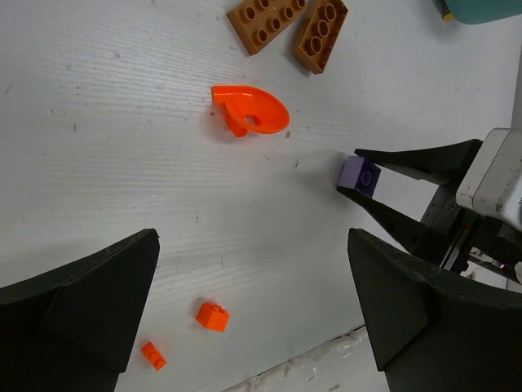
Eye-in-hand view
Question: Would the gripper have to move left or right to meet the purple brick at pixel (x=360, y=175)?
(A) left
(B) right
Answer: (B) right

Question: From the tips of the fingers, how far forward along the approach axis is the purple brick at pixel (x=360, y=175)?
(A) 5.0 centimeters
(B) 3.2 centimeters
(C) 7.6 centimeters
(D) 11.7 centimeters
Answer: (D) 11.7 centimeters

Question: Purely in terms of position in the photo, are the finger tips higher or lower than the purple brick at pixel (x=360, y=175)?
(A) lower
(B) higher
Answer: (A) lower

